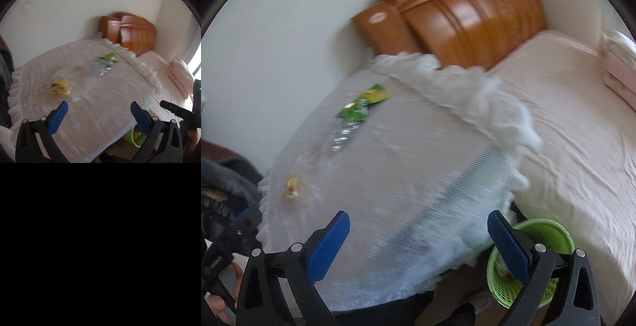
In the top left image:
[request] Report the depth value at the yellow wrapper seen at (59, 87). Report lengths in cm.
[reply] about 22.5 cm
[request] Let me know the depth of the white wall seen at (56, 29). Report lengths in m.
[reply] about 0.351 m
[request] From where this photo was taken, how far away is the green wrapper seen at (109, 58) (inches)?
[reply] about 13.8 in
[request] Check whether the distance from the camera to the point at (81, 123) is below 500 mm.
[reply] yes
